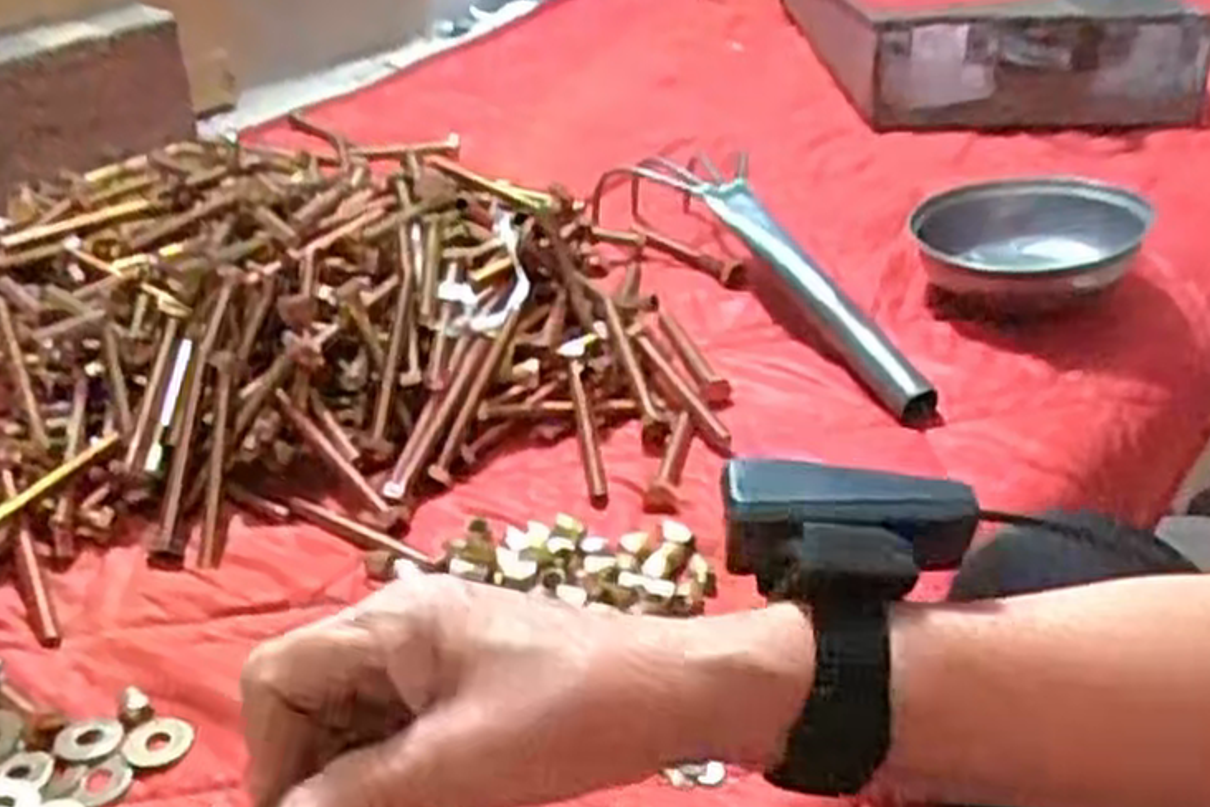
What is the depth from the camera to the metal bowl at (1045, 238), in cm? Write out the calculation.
Edges: (909, 234), (1153, 222)
Actual size parallel to the image plane ≈ 14.8 cm
Size in pixels = √((1153 - 909)² + (234 - 222)²) = 244 px
Focal length ≈ 1250 px
Depth = focal length · actual size / size in pixels = 1250 · 14.8 / 244 = 75.8 cm
